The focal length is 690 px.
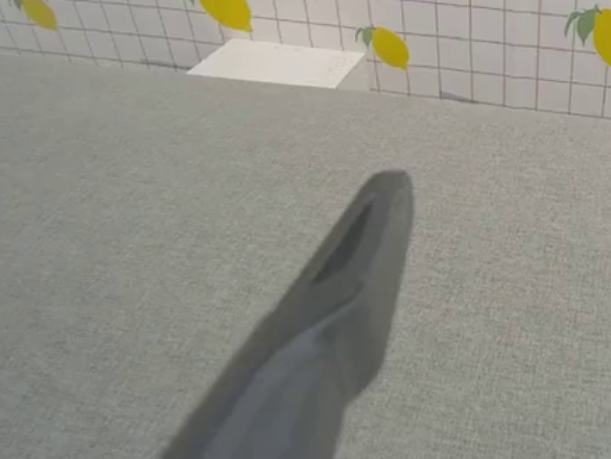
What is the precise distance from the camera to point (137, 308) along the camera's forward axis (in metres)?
0.334

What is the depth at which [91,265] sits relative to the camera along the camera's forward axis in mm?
363

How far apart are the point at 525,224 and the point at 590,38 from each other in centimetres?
62.3

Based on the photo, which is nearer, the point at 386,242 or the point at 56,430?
the point at 386,242

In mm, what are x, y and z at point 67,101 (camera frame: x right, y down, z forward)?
(-152, -87, 515)

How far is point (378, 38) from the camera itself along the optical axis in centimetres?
99.3

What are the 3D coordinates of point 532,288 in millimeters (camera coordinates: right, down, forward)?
(99, 29, 303)

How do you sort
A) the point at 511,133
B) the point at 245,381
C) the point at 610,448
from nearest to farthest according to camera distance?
the point at 245,381 < the point at 610,448 < the point at 511,133

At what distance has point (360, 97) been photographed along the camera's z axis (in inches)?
18.69

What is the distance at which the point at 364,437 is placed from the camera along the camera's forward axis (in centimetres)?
26.4

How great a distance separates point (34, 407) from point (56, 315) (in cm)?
4.6

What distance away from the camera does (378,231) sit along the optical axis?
0.097 meters

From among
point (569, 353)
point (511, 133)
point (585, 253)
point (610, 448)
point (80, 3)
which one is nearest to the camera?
point (610, 448)

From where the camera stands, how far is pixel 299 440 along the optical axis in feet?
0.249

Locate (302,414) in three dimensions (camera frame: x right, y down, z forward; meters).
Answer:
(0.000, 0.019, 0.077)

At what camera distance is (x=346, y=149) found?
0.416 m

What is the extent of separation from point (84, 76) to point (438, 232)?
31.9cm

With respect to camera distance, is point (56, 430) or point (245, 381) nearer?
point (245, 381)

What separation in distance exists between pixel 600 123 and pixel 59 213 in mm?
309

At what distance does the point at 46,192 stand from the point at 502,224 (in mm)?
241

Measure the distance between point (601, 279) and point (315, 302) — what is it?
0.249 m

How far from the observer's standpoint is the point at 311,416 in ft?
0.257

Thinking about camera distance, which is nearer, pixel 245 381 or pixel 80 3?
pixel 245 381
